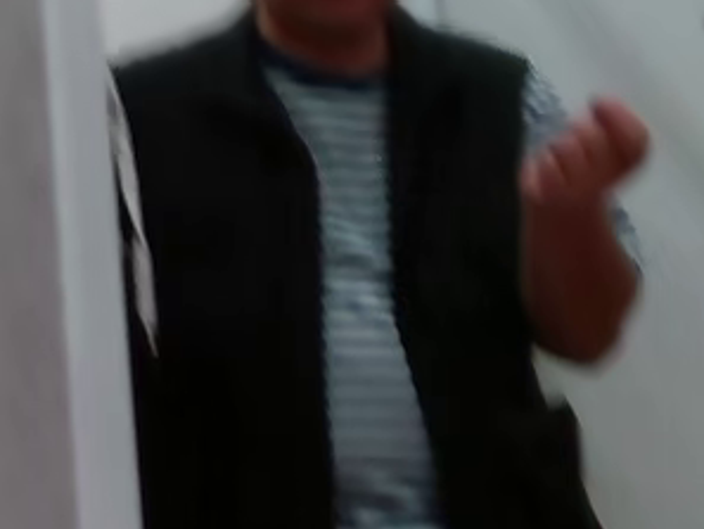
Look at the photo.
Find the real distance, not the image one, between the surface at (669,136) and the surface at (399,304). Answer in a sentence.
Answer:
They're about 0.73 metres apart.
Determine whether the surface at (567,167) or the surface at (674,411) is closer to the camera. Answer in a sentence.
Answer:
The closer one is the surface at (567,167).
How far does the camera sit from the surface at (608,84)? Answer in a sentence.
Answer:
I'd estimate 1.82 metres.
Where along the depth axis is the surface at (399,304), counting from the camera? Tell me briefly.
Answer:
Roughly 1.32 metres.
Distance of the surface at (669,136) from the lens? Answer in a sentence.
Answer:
The camera is 1.91 metres from the surface at (669,136).
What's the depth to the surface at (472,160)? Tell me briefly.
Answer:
1.37 metres or so.
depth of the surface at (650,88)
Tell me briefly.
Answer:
Depth: 1.89 metres.
